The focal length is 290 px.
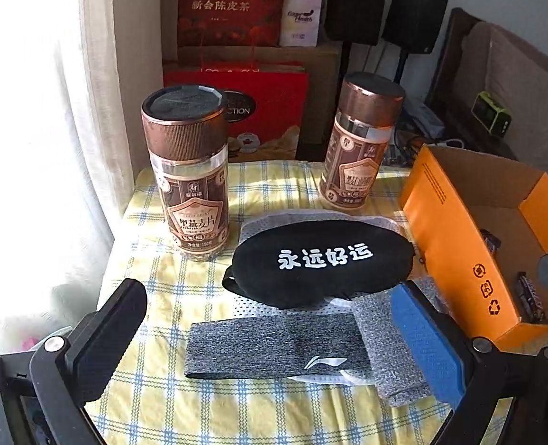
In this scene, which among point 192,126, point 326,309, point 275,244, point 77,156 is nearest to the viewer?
point 192,126

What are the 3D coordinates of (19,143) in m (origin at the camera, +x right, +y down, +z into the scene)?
(-0.259, -0.074, 0.206)

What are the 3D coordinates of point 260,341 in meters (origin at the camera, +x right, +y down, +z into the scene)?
(-0.011, 0.094, 0.217)

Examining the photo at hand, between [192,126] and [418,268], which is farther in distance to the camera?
[418,268]

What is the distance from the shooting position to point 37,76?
0.197 m

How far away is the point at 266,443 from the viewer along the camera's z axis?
17.8 centimetres

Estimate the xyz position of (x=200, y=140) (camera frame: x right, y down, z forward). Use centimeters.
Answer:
(-5.0, -5.5, 18.8)

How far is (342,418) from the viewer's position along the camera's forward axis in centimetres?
19.4

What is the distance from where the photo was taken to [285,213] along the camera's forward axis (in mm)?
325

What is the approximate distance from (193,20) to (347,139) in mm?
457

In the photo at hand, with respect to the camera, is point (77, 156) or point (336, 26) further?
point (336, 26)

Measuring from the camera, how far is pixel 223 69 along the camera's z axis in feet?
1.665

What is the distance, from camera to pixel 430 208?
300 millimetres

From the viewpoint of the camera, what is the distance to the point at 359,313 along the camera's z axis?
8.61 inches

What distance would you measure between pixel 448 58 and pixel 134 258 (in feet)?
3.899

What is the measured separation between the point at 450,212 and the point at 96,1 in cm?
40.3

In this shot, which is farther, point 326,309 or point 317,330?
point 326,309

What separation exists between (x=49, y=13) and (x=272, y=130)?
50.3 centimetres

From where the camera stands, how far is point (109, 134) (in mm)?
275

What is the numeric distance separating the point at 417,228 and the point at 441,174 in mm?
77

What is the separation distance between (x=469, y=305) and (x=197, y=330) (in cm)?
24.6

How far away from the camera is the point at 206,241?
269 mm

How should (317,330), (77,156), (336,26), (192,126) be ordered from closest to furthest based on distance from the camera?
(192,126) < (317,330) < (77,156) < (336,26)
